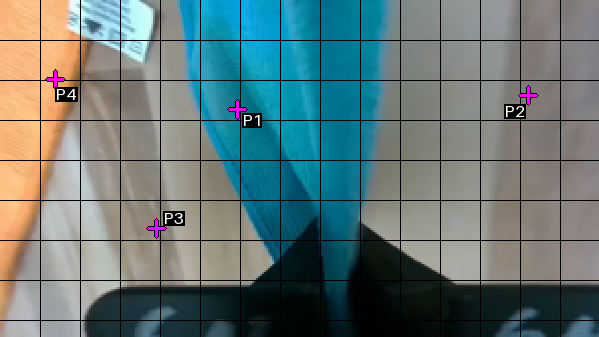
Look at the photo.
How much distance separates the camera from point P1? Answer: Approx. 4.3 inches
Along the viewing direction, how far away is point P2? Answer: Approx. 3.9 inches
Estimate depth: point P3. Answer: Approx. 5.2 inches
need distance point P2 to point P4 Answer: Approx. 6.8 inches
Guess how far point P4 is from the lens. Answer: Approx. 4.6 inches
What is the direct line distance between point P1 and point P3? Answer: Approx. 2.7 inches
